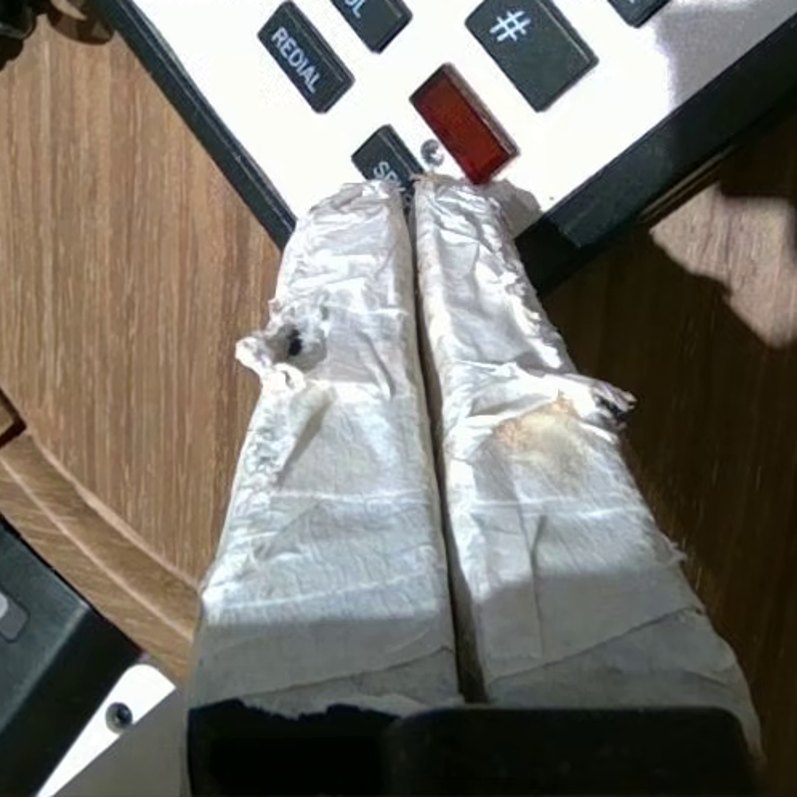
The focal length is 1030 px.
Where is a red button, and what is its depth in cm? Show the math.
Location: (464, 125)
Edge pixels: (427, 80), (499, 172)
Span in pixels = √((499 − 427)² + (172 − 80)²) = 117 px
Physical span ≈ 1.5 cm
Distance = focal length × physical span / span in pixels = 1030 × 1.5 / 117 = 13.2 cm
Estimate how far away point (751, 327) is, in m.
0.158
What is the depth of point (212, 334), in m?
0.205
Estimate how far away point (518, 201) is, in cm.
13.1
